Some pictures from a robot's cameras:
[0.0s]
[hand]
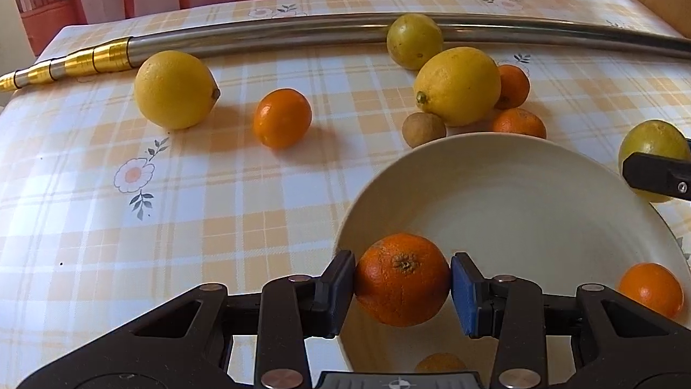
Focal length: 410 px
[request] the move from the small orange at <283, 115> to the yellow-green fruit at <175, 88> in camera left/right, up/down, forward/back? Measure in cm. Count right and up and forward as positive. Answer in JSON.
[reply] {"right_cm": -7.5, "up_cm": 1.9, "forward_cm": -1.0}
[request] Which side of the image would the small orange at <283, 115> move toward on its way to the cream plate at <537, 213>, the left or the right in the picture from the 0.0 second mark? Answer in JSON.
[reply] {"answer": "right"}
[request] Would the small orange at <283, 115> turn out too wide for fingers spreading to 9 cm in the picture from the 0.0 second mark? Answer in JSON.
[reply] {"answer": false}
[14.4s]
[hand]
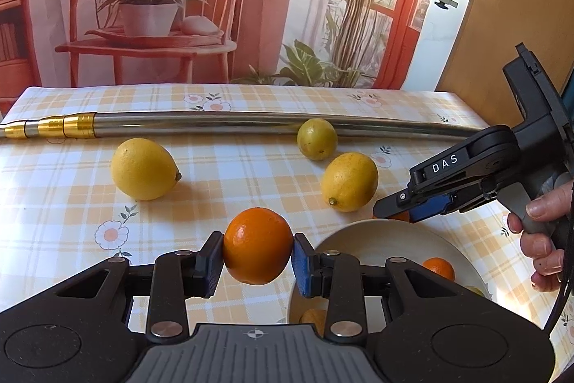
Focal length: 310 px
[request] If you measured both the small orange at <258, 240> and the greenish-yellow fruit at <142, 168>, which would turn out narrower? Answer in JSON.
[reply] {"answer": "small orange"}
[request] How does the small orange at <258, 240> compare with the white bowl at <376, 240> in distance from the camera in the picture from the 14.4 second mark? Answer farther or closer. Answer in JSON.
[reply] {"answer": "closer"}
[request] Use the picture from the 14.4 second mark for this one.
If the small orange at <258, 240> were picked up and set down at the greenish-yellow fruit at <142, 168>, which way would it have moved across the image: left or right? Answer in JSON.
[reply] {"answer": "left"}
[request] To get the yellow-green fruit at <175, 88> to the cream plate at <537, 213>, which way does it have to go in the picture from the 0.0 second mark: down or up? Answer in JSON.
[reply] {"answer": "down"}
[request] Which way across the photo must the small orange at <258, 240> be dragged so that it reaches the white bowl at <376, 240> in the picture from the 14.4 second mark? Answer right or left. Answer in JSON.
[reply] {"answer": "right"}
